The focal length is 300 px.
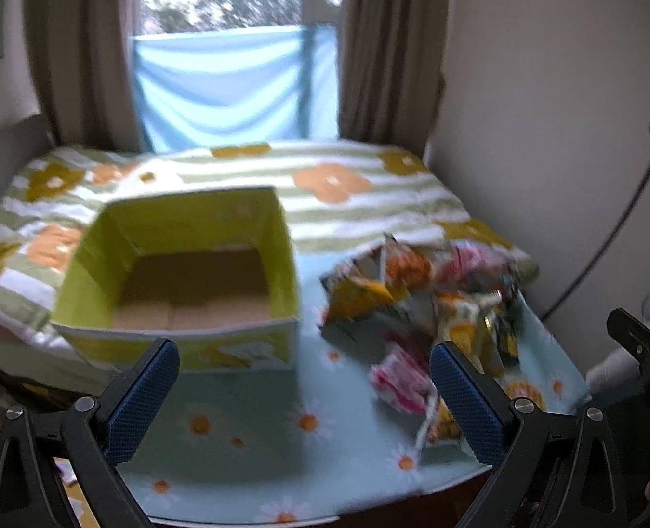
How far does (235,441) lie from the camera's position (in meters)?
0.264

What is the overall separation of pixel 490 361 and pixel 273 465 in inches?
11.47

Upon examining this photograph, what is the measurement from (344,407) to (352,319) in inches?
5.09

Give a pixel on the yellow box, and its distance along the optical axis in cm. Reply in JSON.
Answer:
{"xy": [191, 276], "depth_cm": 41.2}

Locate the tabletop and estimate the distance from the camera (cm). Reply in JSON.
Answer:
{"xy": [248, 449], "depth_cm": 26.0}

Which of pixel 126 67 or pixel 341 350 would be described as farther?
pixel 126 67

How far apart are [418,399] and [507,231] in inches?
34.58

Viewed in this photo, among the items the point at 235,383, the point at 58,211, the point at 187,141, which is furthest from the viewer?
the point at 187,141

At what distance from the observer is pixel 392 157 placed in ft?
3.885

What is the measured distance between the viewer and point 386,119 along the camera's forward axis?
4.275 ft

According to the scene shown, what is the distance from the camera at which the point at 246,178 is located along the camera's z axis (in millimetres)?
964

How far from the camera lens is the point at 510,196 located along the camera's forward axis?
881mm

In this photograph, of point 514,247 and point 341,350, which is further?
point 514,247

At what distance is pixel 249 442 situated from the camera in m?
0.266

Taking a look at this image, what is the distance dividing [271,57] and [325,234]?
36.93 inches

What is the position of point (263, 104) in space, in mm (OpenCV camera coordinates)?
(-277, -748, 1224)

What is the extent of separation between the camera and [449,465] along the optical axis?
0.836ft

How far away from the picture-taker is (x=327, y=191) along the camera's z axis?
37.41 inches

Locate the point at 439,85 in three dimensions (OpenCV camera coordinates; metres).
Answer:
(0.557, -0.841, 1.151)
